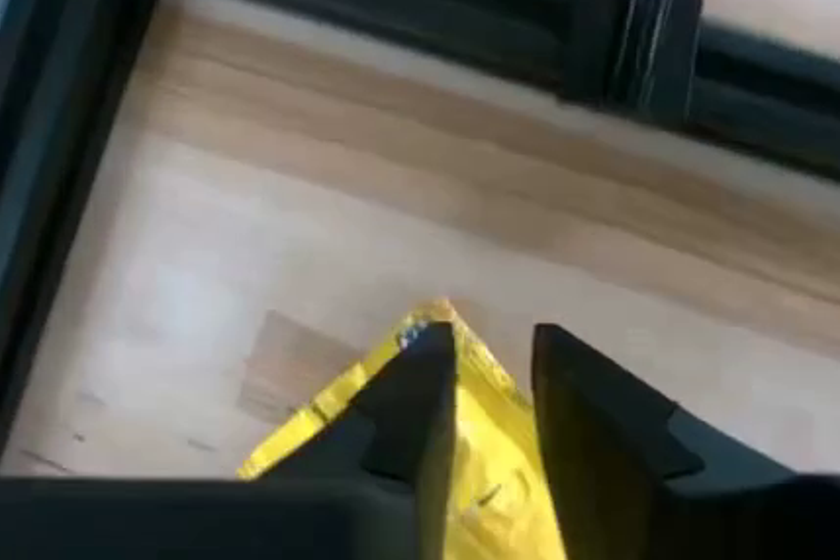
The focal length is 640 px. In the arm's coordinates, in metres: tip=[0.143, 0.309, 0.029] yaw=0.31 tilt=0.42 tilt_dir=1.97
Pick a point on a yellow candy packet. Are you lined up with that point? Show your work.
Yellow candy packet: pixel (502, 541)
Going straight down, the gripper lands at: (493, 340)
Offset right in the picture ~ 0.001 m
Offset up in the picture ~ -0.042 m
Picture right, in the arm's axes = (cos(yaw), sin(yaw)) = (cos(0.31), sin(0.31)) = (0.952, 0.305)
Picture up, in the arm's axes = (-sin(yaw), cos(yaw)) = (-0.305, 0.952)
Move = offset right * picture right + offset up * picture up = 0.001 * (0.952, 0.305) + (-0.042) * (-0.305, 0.952) = (0.014, -0.040) m
New position = tip + move = (0.143, 0.309) + (0.014, -0.040) = (0.157, 0.269) m
Length of the move = sqrt(0.014**2 + (-0.040)**2) = 0.042 m
Lined up (within 0.02 m)? 0.042 >= 0.02, so no
